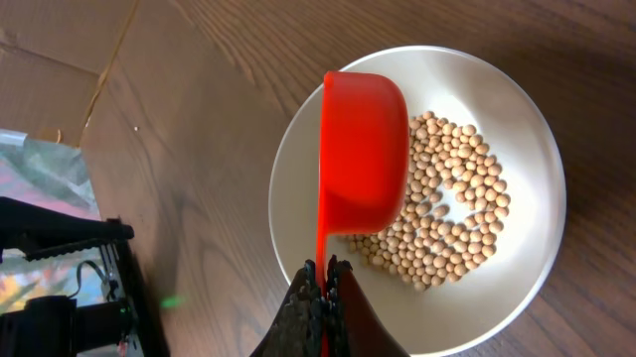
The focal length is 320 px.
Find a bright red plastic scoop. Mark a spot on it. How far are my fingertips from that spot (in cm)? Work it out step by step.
Where the fingertips would meet: at (314, 295), depth ≈ 9.5 cm
Bright red plastic scoop: at (365, 119), depth ≈ 9.4 cm
Forward = object depth - fingertip depth = 9.4 - 9.5 = -0.1 cm
Right of the fingertips ≈ 1.5 cm
Down from the fingertips ≈ -5.2 cm
Total distance = √(forward² + right² + down²) = √((-0.1)² + 1.5² + (-5.2)²) = 5.4 cm
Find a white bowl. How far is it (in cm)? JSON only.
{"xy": [442, 318], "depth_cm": 17.9}
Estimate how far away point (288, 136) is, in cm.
22.5
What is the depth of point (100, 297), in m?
0.533
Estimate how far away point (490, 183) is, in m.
0.197
